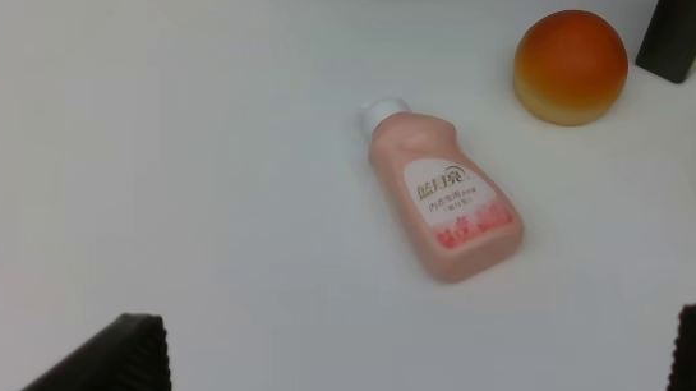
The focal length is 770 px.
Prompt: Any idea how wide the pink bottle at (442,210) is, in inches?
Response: 2 in

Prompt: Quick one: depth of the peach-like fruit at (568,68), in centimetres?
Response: 45 cm

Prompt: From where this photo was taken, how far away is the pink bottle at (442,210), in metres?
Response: 0.41 m

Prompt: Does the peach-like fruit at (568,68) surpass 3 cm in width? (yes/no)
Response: yes

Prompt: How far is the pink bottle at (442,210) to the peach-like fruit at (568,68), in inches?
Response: 5 in

